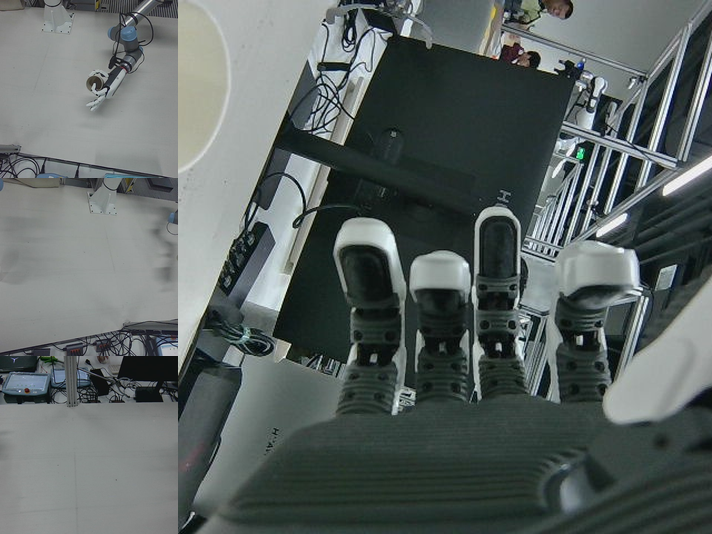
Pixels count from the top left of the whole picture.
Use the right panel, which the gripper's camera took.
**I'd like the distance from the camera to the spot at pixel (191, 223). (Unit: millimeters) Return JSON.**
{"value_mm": 515}

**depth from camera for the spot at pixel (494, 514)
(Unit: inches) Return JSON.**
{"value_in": 3.4}

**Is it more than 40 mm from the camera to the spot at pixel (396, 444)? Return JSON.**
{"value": true}

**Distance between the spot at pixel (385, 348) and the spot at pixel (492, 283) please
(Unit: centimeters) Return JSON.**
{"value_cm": 4.7}

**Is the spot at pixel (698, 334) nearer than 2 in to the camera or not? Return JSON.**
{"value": false}

